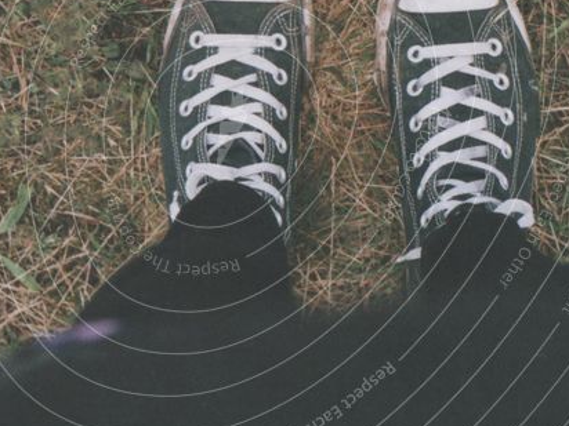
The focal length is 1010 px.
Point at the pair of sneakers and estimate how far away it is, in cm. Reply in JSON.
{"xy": [416, 76], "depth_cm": 71.6}
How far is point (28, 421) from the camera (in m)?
0.69
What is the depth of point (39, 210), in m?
0.72
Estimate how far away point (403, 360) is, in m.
0.70
